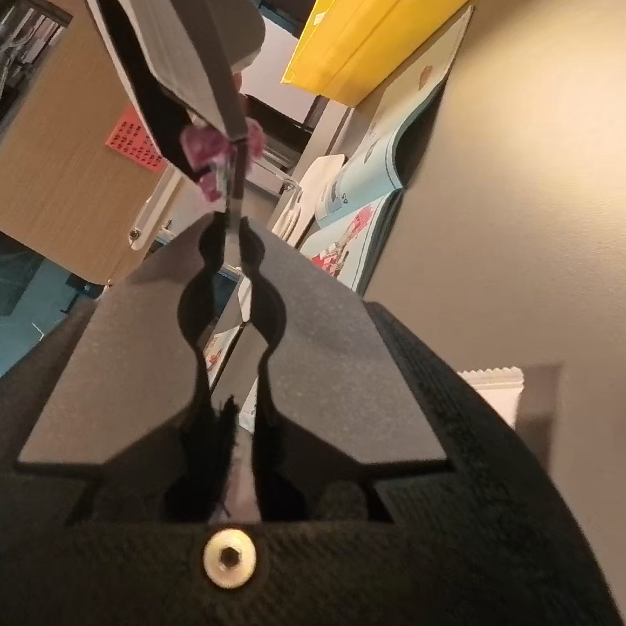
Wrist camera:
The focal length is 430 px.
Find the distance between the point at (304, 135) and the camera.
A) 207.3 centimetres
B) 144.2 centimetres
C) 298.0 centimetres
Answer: C
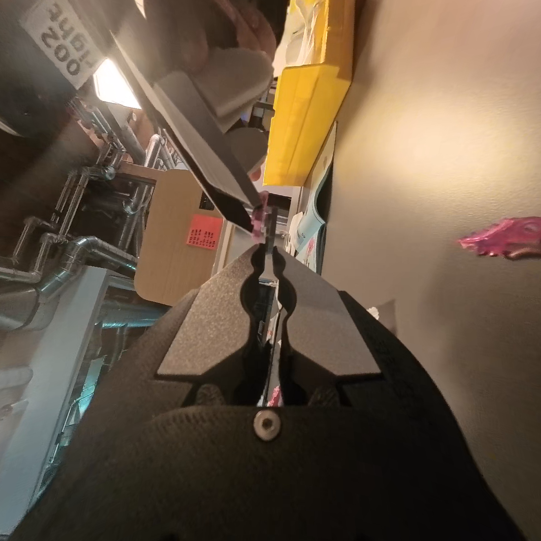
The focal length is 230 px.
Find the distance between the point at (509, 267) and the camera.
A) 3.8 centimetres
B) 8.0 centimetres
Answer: B
